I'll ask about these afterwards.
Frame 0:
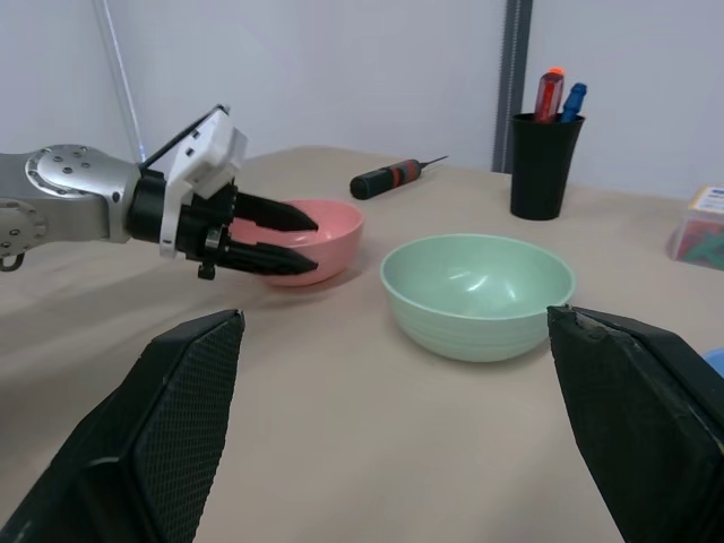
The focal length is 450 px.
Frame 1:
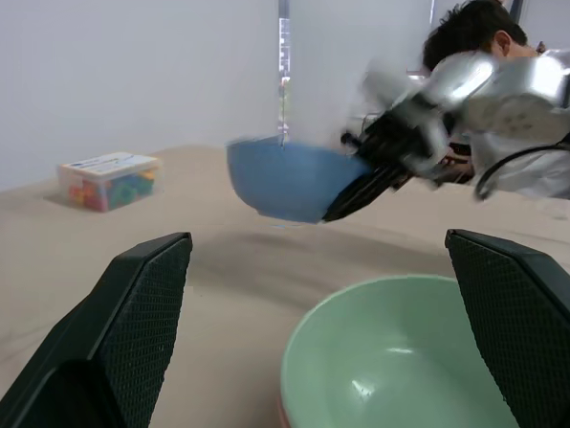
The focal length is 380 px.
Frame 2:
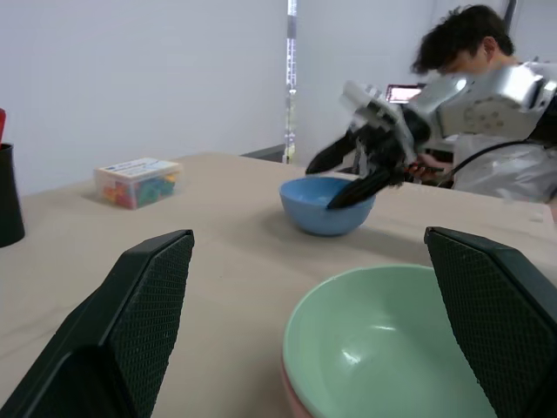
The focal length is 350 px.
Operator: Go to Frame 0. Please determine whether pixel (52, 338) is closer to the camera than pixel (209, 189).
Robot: No
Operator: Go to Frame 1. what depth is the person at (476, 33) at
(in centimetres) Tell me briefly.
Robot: Somewhere near 89.5 centimetres.
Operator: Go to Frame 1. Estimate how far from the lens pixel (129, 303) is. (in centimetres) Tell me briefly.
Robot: About 6.5 centimetres from the camera.
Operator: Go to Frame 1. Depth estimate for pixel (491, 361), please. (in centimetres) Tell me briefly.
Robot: 8.0 centimetres.
